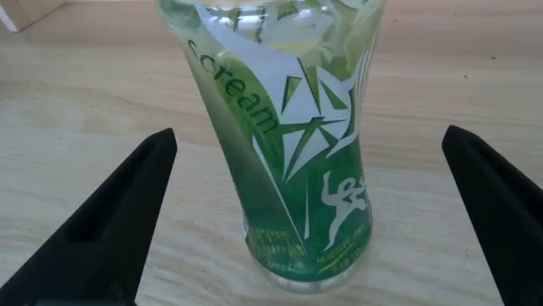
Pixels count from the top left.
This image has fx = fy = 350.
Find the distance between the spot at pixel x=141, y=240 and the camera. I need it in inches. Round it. ~4in
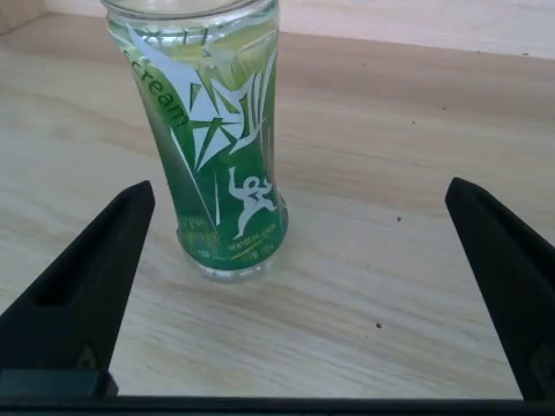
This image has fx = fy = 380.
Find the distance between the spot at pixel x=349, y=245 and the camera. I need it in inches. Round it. ~10in
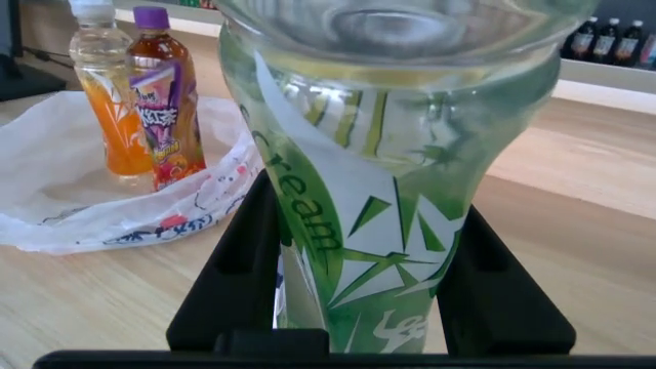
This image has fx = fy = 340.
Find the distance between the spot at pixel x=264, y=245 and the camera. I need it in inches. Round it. ~4in
